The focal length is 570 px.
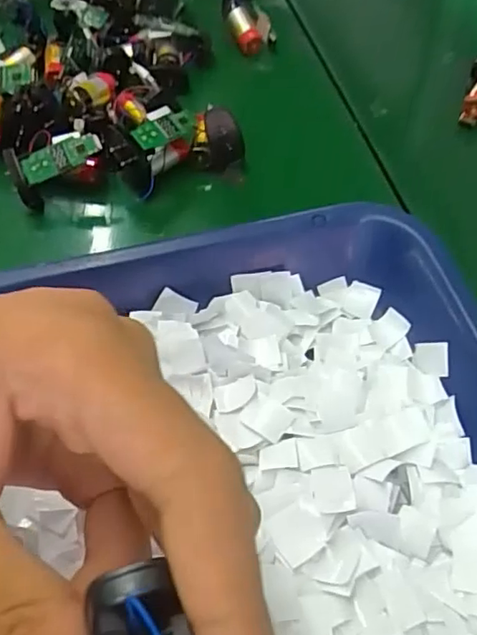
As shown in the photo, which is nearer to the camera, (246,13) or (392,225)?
(392,225)

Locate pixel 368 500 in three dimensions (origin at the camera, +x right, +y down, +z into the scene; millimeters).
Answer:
(50, 70, 214)

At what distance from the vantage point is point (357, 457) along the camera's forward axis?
0.226 meters

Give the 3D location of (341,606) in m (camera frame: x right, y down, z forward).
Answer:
(0.036, 0.102, 0.198)

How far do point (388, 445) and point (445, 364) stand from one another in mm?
50

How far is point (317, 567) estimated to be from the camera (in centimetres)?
20.7

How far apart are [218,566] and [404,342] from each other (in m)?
0.197

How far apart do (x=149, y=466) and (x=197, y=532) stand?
1.4 centimetres

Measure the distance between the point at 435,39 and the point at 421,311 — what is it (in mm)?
1151

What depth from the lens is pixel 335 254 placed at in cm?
28.6

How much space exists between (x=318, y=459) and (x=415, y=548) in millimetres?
48

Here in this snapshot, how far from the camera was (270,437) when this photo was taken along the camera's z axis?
0.232 meters

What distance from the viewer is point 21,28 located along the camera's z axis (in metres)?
0.404

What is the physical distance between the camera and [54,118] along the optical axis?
33.9cm

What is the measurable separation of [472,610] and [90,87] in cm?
32.7

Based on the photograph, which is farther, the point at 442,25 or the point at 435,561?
the point at 442,25

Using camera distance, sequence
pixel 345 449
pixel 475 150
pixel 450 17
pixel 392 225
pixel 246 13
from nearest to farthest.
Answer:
pixel 345 449
pixel 392 225
pixel 246 13
pixel 450 17
pixel 475 150

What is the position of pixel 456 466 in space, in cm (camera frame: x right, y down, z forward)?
(9.0, 6.1, 23.0)

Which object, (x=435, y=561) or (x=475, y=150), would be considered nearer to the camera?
(x=435, y=561)

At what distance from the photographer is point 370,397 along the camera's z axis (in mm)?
243

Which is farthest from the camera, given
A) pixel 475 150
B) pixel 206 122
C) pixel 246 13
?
pixel 475 150

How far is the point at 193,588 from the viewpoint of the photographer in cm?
9.0

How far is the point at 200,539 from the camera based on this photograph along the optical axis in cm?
9.2
